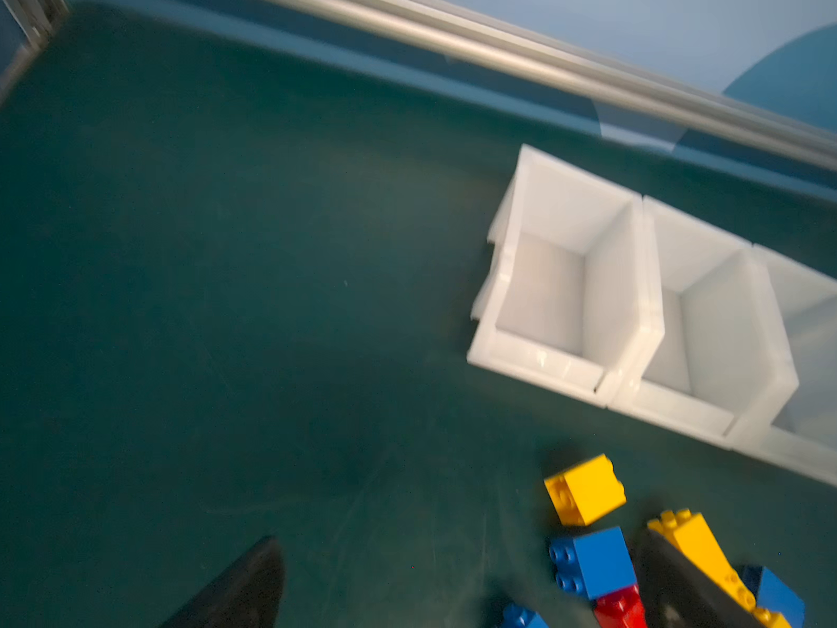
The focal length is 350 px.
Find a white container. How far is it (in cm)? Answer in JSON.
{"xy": [567, 302], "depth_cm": 35.2}
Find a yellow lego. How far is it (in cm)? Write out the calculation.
Pixel: (585, 488)
Edges: (555, 507), (617, 479)
Apparent size = √((617 - 555)² + (507 - 479)²) = 68 px
True size ≈ 4.8 cm
Depth = focal length × true size / apparent size = 350 × 4.8 / 68 = 24.7 cm
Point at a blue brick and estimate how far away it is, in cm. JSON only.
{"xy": [592, 560], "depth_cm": 22.3}
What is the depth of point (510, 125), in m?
0.46
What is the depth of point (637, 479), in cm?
28.6
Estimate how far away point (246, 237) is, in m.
0.29
